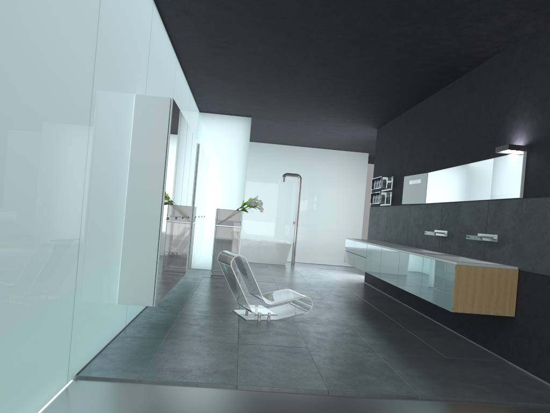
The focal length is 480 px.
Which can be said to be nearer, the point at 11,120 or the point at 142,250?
the point at 11,120

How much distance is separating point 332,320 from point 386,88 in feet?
13.4

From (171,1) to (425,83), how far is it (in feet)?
14.0

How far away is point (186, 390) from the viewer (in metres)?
3.79

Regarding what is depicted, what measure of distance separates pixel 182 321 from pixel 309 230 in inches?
388

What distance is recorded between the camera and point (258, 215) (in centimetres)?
1542

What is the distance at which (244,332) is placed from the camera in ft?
18.8

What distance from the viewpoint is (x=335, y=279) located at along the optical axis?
11859 millimetres

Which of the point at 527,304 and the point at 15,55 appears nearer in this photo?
the point at 15,55

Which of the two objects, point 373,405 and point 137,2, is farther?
point 137,2

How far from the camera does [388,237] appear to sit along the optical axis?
10091 millimetres

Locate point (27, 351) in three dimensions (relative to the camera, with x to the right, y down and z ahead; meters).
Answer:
(-1.50, 0.82, 2.90)

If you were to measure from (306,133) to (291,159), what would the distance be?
8.10 ft

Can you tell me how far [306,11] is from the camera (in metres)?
5.46

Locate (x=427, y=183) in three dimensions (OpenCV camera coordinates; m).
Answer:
(2.62, -0.58, 8.19)

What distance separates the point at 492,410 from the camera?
3915 mm

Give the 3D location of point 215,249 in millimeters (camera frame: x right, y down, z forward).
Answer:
(-1349, 740, 10726)

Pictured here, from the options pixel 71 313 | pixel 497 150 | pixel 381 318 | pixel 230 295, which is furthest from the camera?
pixel 230 295

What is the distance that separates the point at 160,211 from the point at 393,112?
6.42 m

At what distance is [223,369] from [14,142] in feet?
8.77

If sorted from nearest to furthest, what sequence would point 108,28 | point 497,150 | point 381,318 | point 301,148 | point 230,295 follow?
point 108,28 < point 497,150 < point 381,318 < point 230,295 < point 301,148

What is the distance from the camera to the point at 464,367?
5039 millimetres

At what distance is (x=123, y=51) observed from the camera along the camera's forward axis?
14.5 feet
